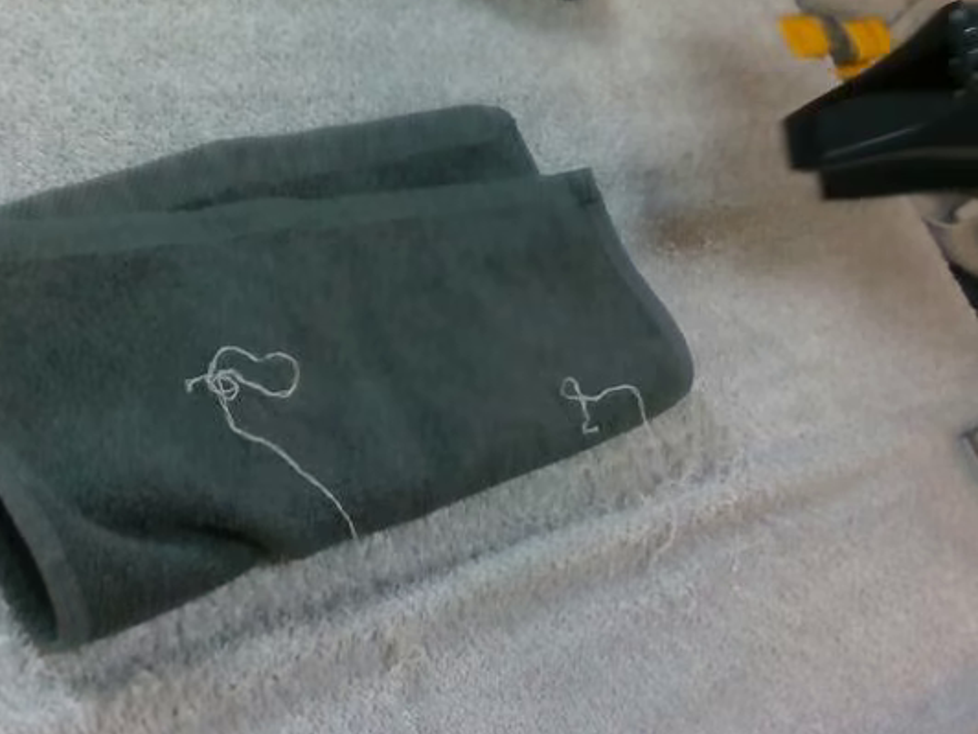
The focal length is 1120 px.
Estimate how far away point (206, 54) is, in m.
0.379
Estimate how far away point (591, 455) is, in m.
0.407
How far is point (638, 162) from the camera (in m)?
0.495
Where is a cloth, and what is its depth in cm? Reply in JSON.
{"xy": [436, 309], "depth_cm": 38.2}
